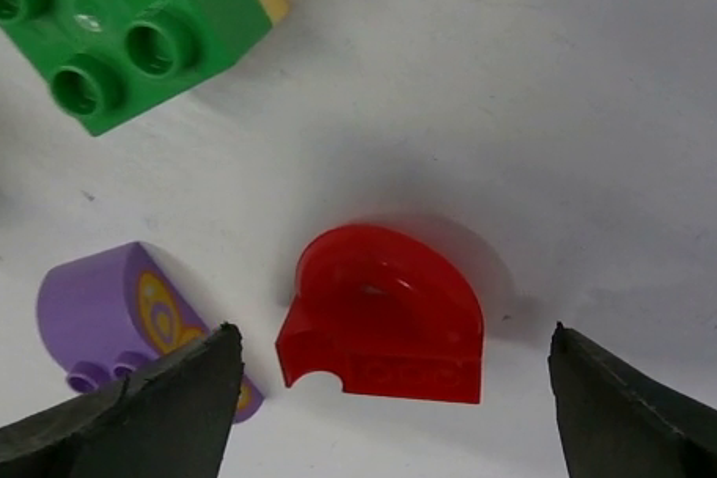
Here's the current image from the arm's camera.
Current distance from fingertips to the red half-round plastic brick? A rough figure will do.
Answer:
8 mm
